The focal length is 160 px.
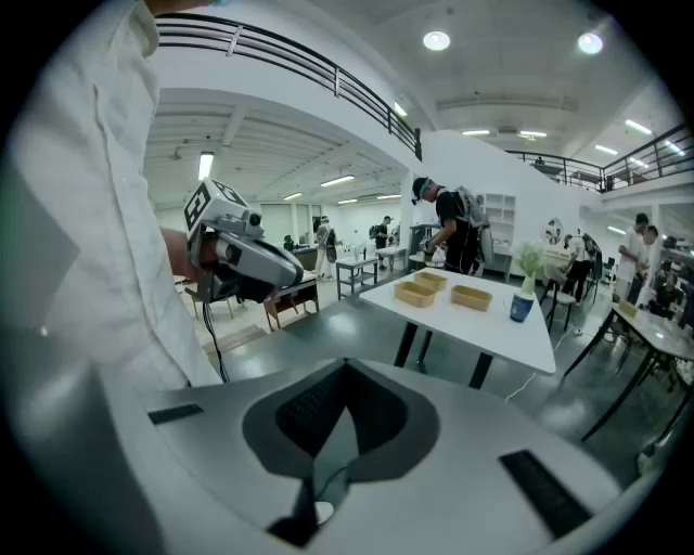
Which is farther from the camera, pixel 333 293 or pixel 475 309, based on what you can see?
pixel 333 293

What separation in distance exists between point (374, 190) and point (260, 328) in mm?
5290

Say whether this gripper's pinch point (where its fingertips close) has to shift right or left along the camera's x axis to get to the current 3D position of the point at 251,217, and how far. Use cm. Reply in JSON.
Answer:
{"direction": "left", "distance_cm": 11.8}

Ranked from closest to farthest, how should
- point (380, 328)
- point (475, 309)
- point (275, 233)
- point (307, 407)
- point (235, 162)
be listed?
point (307, 407)
point (475, 309)
point (380, 328)
point (235, 162)
point (275, 233)

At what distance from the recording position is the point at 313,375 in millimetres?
82

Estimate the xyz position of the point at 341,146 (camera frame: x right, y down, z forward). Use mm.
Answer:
(-157, -2578, 2776)

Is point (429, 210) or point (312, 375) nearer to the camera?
point (312, 375)

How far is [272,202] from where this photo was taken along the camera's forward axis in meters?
5.277

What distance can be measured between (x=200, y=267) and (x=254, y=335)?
200.4cm

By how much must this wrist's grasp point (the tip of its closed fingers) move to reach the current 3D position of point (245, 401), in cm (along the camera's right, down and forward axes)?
(-3.5, -0.2, -5.7)

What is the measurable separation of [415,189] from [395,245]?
2.691 metres

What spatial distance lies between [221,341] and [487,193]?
5.708 metres

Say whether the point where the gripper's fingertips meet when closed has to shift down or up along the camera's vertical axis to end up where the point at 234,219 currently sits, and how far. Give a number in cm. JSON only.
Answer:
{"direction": "up", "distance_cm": 12.0}

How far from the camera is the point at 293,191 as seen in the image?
5113 mm

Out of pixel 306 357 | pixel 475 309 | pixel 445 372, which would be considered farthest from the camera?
pixel 306 357

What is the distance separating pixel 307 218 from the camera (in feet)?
18.522

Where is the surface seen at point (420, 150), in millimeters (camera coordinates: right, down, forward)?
(2042, -3598, 3788)

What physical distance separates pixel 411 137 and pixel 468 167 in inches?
68.54

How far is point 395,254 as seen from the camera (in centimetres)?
354.8

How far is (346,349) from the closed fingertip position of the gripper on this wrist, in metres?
1.468

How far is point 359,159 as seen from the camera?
3469 mm

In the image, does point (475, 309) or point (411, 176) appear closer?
point (475, 309)

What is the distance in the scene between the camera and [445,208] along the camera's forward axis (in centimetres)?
127.2

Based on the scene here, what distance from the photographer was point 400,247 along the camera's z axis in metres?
3.953

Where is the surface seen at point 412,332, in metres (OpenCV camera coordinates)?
(0.324, 0.289, 0.777)

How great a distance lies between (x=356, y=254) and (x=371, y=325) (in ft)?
3.990

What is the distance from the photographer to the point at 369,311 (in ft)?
6.963
